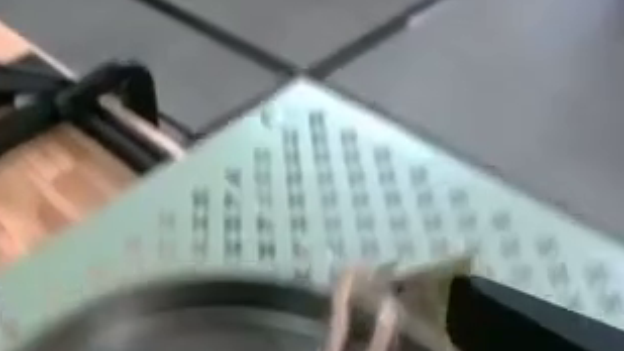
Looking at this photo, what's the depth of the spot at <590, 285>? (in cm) Approximately 22.2 cm.
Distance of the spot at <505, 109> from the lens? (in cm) Approximately 199.8 cm.
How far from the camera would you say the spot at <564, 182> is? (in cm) Approximately 179.6 cm.
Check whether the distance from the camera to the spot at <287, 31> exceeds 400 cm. No.
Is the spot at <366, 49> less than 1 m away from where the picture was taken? No.
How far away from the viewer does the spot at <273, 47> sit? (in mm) Approximately 2144 mm.
